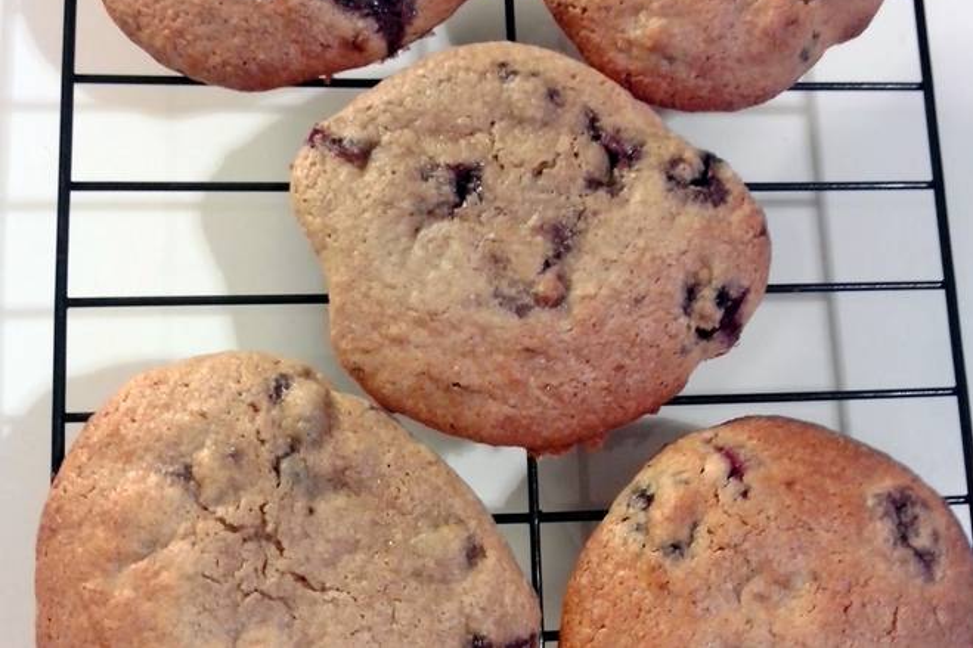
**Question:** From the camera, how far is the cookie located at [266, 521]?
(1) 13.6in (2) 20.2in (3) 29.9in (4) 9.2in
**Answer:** (1) 13.6in

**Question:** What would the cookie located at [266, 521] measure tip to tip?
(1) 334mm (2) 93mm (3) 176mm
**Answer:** (2) 93mm

